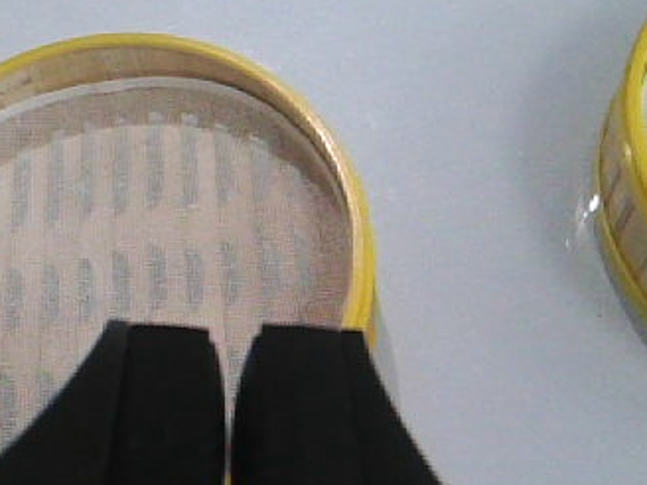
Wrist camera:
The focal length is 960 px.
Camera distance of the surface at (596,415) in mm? Around 407 mm
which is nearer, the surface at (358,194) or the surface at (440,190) The surface at (358,194)
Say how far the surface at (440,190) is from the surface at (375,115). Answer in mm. Around 52 mm
